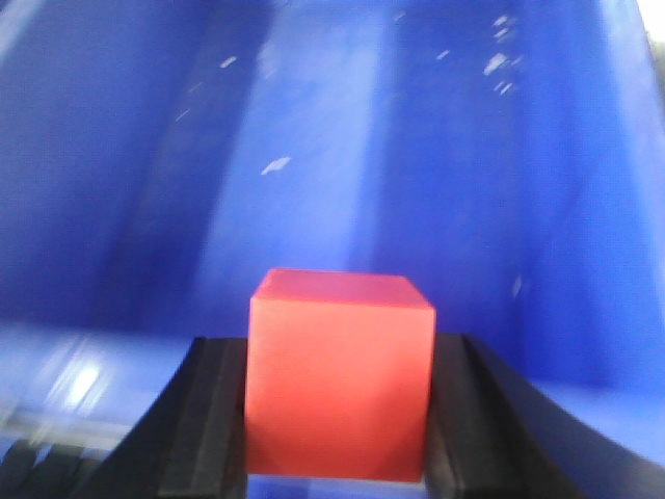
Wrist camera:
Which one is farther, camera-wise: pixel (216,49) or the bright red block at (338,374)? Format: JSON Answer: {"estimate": "pixel (216,49)"}
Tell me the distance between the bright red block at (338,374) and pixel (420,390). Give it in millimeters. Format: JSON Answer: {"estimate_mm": 16}
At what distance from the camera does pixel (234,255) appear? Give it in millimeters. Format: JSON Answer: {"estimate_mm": 404}
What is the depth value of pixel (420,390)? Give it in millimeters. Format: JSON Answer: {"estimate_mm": 96}
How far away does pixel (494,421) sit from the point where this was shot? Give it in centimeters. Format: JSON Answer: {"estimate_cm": 8.9}
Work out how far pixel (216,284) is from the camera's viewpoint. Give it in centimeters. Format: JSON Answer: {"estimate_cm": 39.1}
